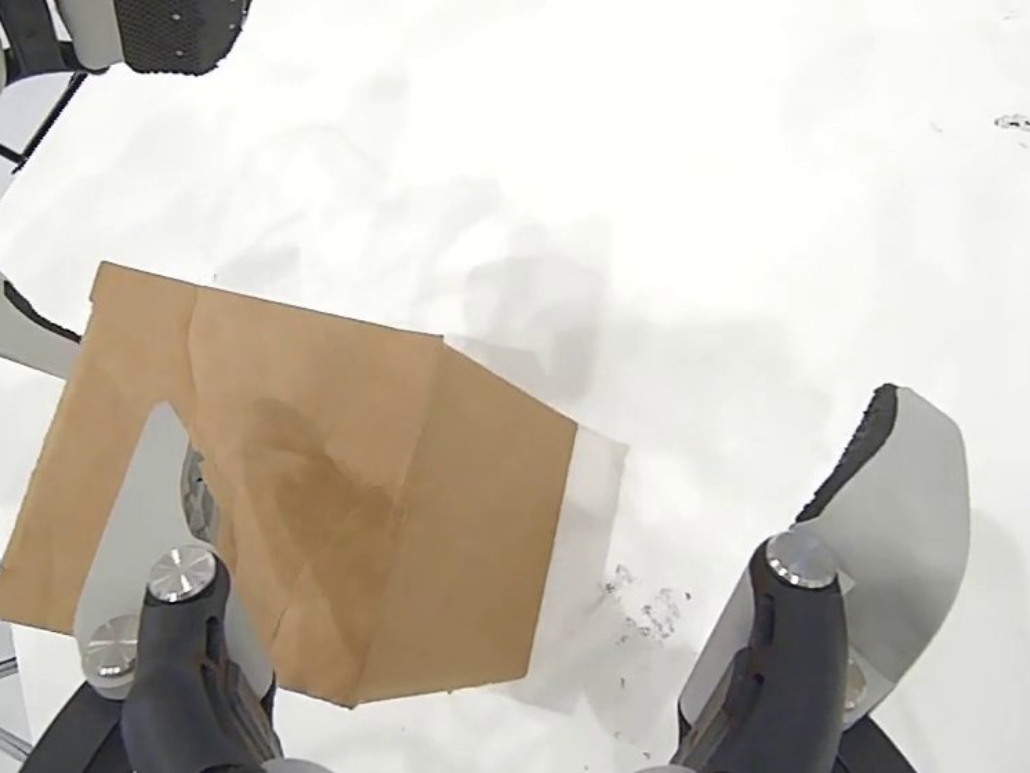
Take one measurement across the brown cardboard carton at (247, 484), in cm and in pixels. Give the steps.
Physical size ≈ 14.5 cm
Edge pixels: (49, 435), (598, 573)
Size in pixels = √((598 − 49)² + (573 − 435)²) = 566 px
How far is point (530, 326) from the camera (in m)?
0.23
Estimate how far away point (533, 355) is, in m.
0.23
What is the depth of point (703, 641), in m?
0.18
